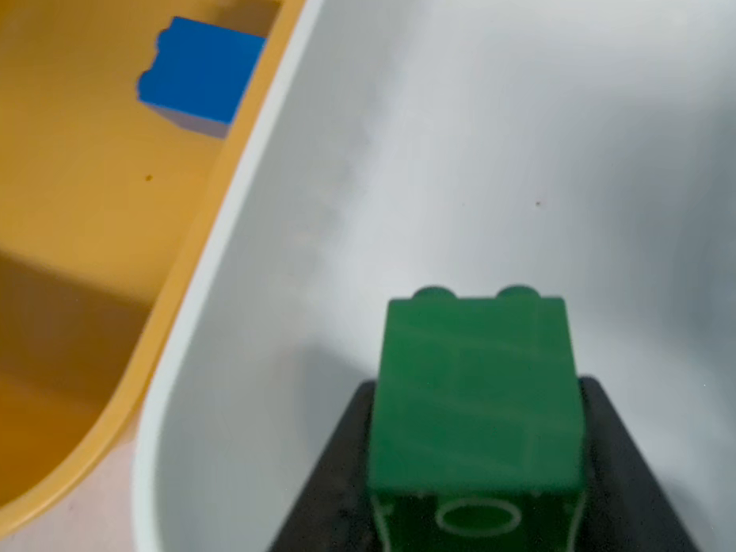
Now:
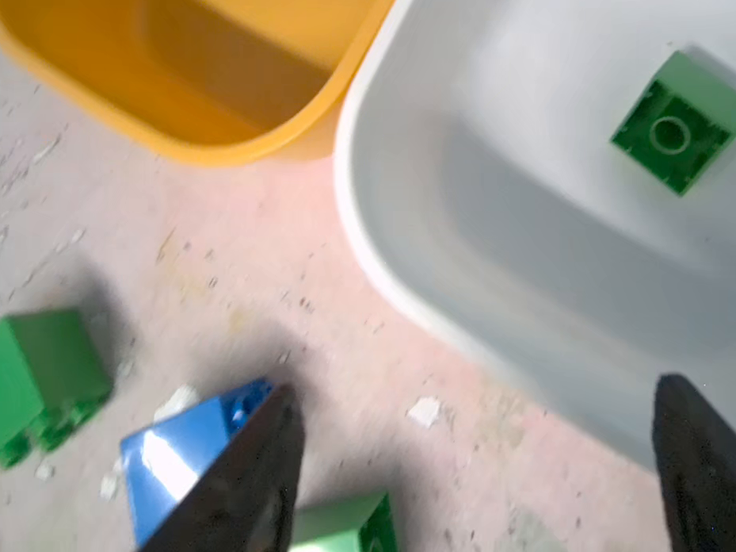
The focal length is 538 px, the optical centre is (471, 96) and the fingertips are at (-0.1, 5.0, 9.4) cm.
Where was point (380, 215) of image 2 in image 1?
[209, 535]
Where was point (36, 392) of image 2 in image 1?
out of view
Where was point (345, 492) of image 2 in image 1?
out of view
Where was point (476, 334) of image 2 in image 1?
out of view
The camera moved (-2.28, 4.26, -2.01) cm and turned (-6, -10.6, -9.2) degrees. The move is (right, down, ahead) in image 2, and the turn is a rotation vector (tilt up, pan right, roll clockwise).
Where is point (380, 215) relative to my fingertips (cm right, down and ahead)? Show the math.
Same point in image 1: (209, 535)
Lens distortion: small
With the camera's turn undone = (209, 535) rotated by (6, 10.6, 9.2) degrees = (284, 389)
Disparity in y = 389 − 215 = 174 px
Pixels from centre = 389 − 96 = 293 px
Depth = (focal length × move down − pixels from centre × move ahead) / disparity = (538 × 4.26 − 293 × (-2.01)) / 174 = (2291.88 − (-588.93)) / 174 = 2880.81 / 174 = 16.6 cm
Right of the camera ≈ -2.8 cm
Down from the camera ≈ 3.4 cm
From the fingertips = (right, down, depth) − fingertips = (-2.8, 3.4, 16.6) − (-0.1, 5.0, 9.4) = (-2.7, -1.6, 7.2) cm
Between the fingers? no
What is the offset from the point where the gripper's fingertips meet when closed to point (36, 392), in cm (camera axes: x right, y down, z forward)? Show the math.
Same point in image 1: out of view, so can't triangulate
Estimated depth ≈ 19.5 cm
Right of the camera ≈ -15.9 cm
Down from the camera ≈ 10.1 cm
From the fingertips = (right, down, depth) − fingertips = (-15.9, 10.1, 19.5) − (-0.1, 5.0, 9.4) = (-15.8, 5.1, 10.1) cm
Between the fingers? no
